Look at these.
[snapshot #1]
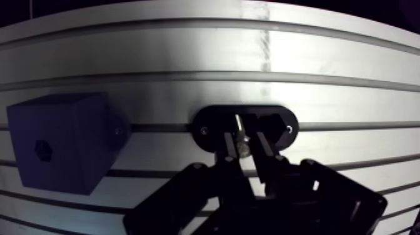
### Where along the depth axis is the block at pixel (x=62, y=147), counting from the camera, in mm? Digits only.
161

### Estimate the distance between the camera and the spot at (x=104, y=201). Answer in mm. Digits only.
252

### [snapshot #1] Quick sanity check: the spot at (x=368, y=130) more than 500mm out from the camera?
no

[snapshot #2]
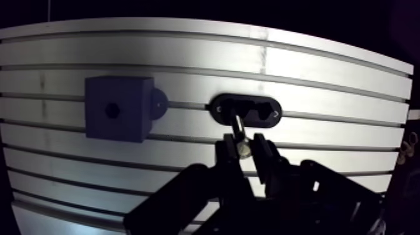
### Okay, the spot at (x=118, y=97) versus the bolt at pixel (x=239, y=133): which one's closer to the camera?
bolt at pixel (x=239, y=133)

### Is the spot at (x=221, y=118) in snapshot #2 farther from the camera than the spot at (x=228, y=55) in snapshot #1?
yes

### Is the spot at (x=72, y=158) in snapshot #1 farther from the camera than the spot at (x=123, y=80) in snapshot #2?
no

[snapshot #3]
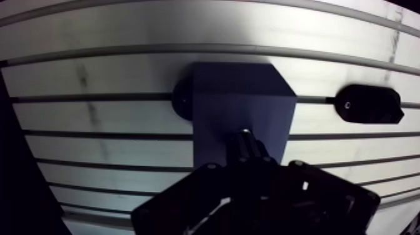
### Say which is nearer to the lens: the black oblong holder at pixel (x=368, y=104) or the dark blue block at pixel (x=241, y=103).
dark blue block

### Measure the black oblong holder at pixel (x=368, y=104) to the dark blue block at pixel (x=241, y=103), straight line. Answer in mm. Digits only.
173

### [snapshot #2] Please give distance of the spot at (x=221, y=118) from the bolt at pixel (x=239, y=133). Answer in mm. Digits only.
148

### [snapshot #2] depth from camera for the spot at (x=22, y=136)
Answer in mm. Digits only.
347

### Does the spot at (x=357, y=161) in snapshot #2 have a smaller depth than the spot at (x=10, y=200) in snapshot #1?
no

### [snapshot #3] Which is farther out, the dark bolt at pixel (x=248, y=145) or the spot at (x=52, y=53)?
spot at (x=52, y=53)

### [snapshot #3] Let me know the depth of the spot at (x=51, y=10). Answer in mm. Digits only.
191

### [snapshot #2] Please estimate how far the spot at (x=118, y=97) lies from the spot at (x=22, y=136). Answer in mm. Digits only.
251

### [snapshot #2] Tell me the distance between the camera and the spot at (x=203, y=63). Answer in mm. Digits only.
327

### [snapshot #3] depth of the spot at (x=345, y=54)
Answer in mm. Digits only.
219

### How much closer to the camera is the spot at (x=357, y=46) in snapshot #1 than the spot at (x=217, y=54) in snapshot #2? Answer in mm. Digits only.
113

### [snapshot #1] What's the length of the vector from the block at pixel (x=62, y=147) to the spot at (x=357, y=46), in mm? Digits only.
300

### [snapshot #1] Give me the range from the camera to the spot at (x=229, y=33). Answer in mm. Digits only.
211

